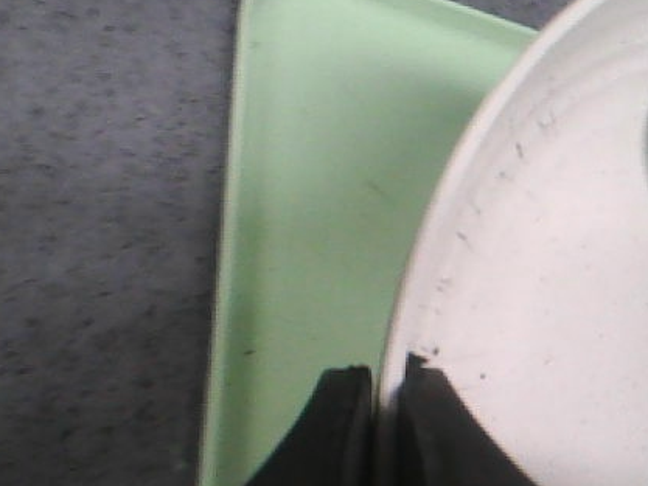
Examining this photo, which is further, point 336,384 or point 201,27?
point 201,27

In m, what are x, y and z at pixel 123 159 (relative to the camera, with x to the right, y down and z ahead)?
(-0.063, -0.027, 0.248)

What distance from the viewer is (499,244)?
152 mm

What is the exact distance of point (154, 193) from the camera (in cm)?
25.0

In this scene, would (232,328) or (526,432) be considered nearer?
(526,432)

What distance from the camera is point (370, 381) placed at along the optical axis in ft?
0.400

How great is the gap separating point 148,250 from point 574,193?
5.36 inches

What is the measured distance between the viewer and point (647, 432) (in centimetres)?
16.6

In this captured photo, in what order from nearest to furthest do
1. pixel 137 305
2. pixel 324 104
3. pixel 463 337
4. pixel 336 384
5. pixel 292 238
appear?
pixel 336 384
pixel 463 337
pixel 137 305
pixel 292 238
pixel 324 104

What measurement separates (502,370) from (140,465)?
0.120m

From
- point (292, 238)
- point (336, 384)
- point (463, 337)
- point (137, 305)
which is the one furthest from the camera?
point (292, 238)

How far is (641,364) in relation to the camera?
166mm

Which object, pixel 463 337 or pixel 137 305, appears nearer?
pixel 463 337

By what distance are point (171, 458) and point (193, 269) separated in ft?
0.191

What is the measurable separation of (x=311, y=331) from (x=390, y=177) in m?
0.072

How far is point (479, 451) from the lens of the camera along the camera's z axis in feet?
0.302

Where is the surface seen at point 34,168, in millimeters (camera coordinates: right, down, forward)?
(-86, -22, 236)

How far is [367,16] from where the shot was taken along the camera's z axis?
0.308 meters

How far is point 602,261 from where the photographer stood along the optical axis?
163 millimetres

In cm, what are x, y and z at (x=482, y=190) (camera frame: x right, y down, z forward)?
(3.2, -1.1, 15.0)

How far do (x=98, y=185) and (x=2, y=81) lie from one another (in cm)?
4.1

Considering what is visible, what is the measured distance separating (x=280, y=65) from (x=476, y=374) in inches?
6.71

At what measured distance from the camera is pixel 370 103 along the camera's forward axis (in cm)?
29.8
